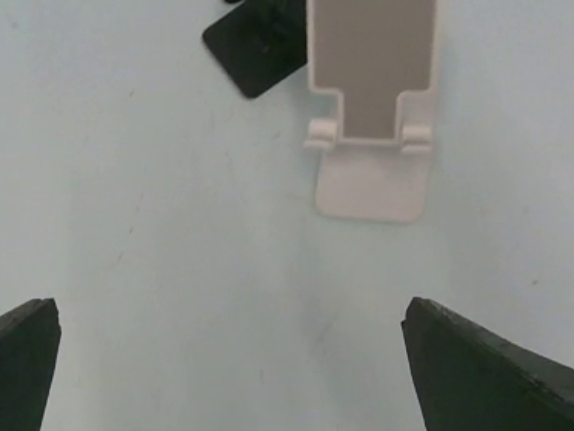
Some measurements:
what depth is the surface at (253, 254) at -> Seen from the camera, the surface at (253, 254) lies at a depth of 37.8 centimetres.
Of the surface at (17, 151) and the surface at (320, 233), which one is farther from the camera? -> Given the surface at (320, 233) and the surface at (17, 151), the farther one from the lens is the surface at (17, 151).
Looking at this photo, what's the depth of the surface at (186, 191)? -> The distance from the camera to the surface at (186, 191) comes out to 40.4 centimetres.
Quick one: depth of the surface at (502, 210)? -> The scene depth at the surface at (502, 210) is 35.9 centimetres.
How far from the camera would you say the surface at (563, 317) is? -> The distance between the lens and the surface at (563, 317) is 33.1 centimetres.
